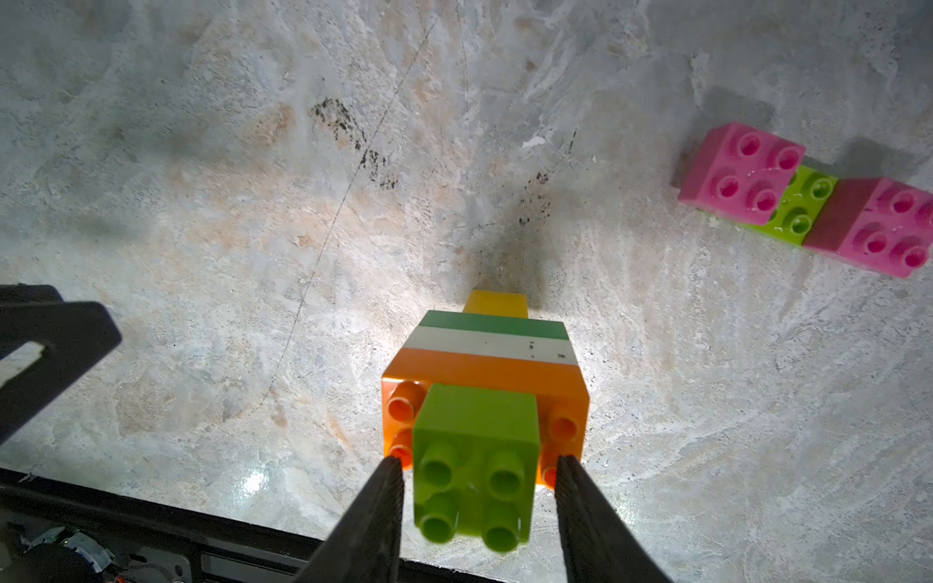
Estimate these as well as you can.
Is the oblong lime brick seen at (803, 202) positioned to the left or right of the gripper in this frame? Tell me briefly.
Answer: The answer is right.
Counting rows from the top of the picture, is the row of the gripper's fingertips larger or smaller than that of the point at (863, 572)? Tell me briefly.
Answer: The row number is smaller for the gripper's fingertips.
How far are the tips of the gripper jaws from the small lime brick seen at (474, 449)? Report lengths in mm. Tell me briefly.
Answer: approx 21 mm
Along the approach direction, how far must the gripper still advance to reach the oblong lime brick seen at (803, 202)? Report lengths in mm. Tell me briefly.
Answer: Roughly 96 mm ahead of the tips.
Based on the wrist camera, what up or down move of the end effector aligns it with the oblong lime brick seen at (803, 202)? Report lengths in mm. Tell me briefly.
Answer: It's 52 mm up.
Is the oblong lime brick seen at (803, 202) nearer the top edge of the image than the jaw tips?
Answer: Yes.
